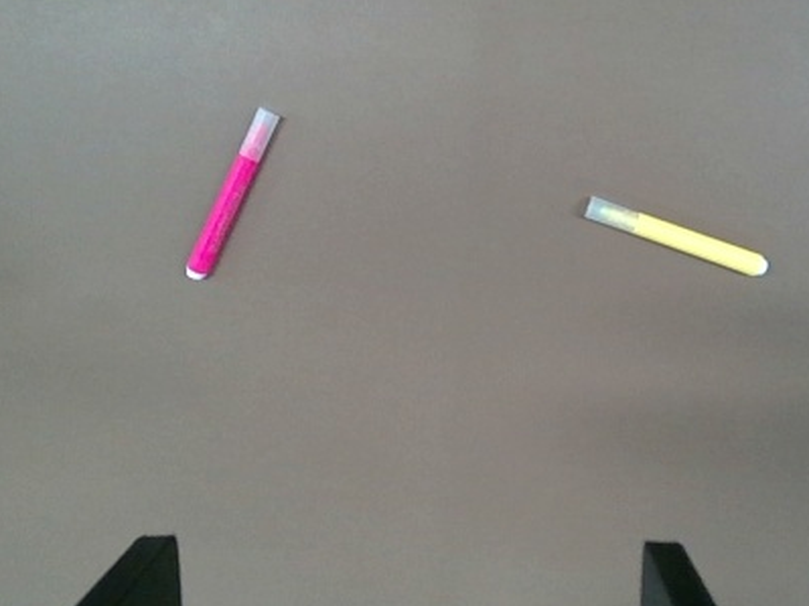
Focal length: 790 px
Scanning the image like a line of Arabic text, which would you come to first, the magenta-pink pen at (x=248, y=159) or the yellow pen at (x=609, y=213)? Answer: The yellow pen.
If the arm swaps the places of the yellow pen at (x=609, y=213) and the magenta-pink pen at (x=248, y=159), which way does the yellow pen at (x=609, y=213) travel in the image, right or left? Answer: Left.
